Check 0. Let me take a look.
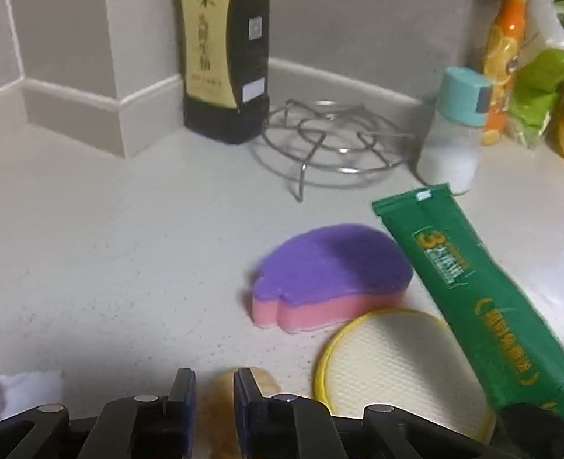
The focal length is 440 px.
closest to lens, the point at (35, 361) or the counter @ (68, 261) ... the point at (35, 361)
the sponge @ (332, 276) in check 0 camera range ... 27.1cm
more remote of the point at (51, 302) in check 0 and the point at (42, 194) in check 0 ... the point at (42, 194) in check 0
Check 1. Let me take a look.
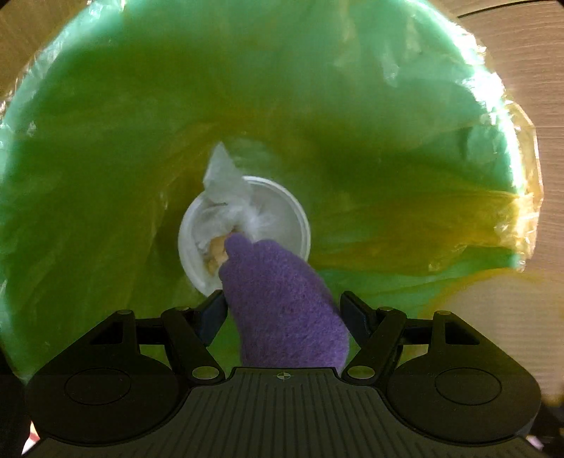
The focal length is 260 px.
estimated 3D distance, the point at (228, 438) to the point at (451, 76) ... 18.2cm
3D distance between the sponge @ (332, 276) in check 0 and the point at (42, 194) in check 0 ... 28.1cm
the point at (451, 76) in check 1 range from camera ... 10.8cm
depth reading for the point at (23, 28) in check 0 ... 41.9cm
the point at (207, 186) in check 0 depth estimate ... 39.2cm
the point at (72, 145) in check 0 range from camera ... 44.0cm
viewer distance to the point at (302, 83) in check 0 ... 49.7cm
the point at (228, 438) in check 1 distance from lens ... 3.9cm
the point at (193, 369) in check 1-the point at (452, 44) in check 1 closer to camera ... the point at (193, 369) in check 1
